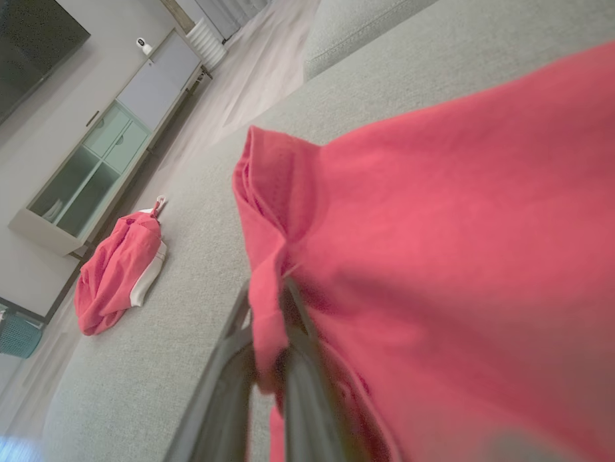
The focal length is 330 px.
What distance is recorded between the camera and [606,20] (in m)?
0.164

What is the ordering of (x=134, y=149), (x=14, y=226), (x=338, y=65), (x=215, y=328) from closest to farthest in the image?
(x=215, y=328)
(x=338, y=65)
(x=14, y=226)
(x=134, y=149)

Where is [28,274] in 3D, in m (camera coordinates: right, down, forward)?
(-1.736, 0.262, 1.808)

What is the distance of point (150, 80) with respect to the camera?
241.0cm

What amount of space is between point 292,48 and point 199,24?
164.5 cm

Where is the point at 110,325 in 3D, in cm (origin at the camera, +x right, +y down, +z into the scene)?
(-21.0, 10.0, 32.0)

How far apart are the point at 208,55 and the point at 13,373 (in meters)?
3.016

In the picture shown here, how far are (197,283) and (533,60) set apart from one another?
24.6 cm

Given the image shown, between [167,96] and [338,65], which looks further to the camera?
[167,96]

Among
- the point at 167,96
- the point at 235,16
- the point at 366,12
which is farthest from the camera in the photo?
the point at 235,16

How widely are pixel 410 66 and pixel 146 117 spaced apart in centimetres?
250.9

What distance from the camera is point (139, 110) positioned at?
2.272 meters

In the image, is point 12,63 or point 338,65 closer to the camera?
point 338,65

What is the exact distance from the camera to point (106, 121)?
208.0 cm

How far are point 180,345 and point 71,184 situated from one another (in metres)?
2.150

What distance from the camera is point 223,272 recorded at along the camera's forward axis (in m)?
0.238

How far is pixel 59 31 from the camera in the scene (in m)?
2.196

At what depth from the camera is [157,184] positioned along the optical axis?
2.069m

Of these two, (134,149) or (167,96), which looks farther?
(167,96)

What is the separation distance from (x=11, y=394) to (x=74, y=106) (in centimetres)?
195.8

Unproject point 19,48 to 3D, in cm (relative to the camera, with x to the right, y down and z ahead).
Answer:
(-186.1, -119.8, 195.8)

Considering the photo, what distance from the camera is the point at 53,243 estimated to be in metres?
1.841

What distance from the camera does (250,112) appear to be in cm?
170.7
